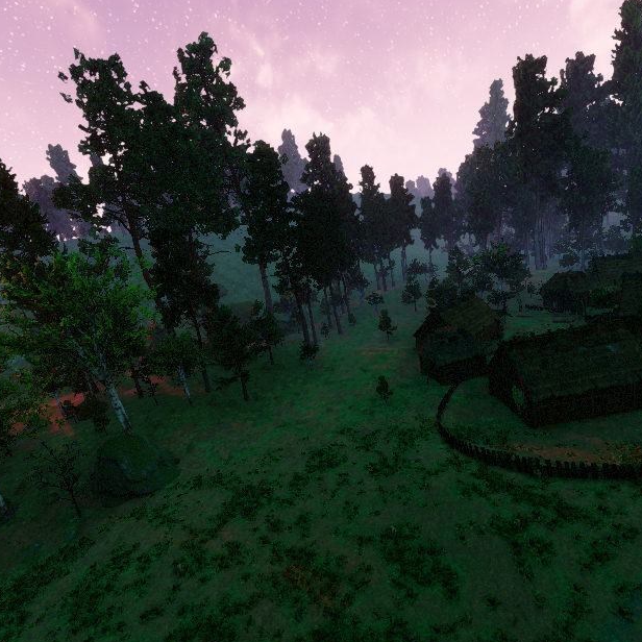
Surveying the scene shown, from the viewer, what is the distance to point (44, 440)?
4445cm

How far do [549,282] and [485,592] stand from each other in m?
63.9

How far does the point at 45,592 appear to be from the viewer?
23209 millimetres

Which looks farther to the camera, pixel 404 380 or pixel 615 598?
pixel 404 380

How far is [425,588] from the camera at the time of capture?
60.8ft

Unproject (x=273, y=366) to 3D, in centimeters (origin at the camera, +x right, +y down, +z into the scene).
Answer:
(-815, 792, 5762)

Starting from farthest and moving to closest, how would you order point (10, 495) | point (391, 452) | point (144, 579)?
point (10, 495) > point (391, 452) > point (144, 579)

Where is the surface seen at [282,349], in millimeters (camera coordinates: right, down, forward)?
(-7276, 5615, 64262)

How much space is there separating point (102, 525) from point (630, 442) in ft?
151

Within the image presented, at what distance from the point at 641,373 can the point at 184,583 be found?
42.2 metres

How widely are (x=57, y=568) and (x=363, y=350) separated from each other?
4731 cm

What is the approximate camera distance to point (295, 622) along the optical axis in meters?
17.9

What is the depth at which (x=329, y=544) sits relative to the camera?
22645 mm

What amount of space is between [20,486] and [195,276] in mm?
40256

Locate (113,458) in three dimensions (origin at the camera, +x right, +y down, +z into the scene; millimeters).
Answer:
(-20877, 13828, 33574)

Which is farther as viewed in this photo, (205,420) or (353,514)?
(205,420)

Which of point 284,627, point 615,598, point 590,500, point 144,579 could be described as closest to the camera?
point 615,598

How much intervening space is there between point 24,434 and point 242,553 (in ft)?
80.0

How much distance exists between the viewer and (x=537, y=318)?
2404 inches

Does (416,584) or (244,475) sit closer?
(416,584)

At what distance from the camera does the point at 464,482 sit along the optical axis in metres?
24.2

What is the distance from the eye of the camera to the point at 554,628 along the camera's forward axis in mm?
15105

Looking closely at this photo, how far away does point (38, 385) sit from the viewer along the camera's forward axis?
47591 millimetres
